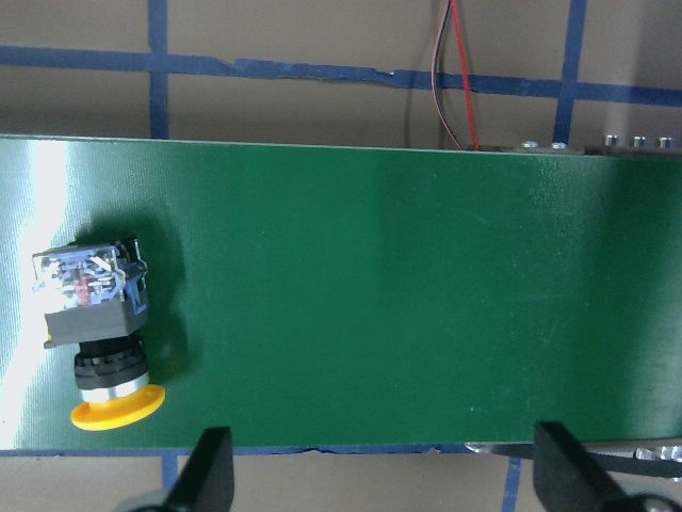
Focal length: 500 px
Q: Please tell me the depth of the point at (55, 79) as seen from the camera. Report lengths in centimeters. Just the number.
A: 27.0
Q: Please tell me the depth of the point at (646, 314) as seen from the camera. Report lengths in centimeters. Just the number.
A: 25.6
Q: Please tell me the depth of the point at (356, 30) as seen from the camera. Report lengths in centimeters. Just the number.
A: 27.7
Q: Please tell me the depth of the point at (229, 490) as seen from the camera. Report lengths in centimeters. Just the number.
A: 14.1
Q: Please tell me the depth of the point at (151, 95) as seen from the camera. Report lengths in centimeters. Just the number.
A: 27.6
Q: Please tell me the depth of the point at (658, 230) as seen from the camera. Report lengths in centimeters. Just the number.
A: 24.6
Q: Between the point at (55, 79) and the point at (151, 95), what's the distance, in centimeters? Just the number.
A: 5.1
